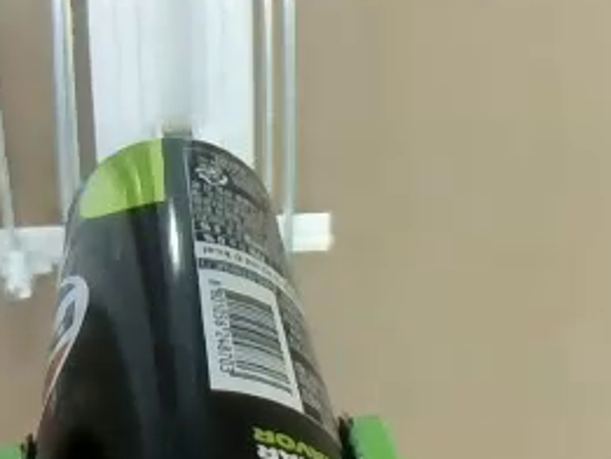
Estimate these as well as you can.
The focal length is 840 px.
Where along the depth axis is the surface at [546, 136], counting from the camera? 15.0 in
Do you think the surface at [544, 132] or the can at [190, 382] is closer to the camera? The can at [190, 382]
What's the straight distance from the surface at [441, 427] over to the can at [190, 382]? 12.4 in
